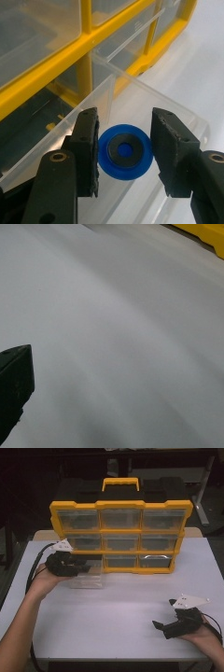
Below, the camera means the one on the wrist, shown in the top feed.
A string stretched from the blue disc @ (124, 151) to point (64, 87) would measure 157 millimeters.
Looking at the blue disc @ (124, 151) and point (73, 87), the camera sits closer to the blue disc @ (124, 151).
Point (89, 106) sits 150 millimeters from the camera.
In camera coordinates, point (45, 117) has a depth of 236 millimeters.
